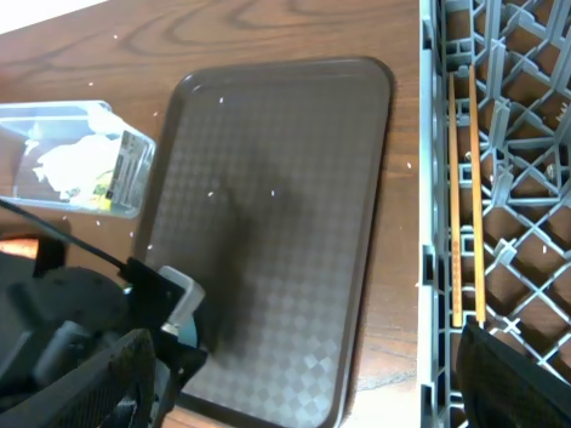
Prompt: Find the left/right offset of the chopsticks at pixel (456, 206) relative to the tips of the gripper.
Response: right 133 millimeters

Prompt: How far past the fingertips, in the pointing direction, is the chopsticks at pixel (456, 206)?
Response: 255 millimeters

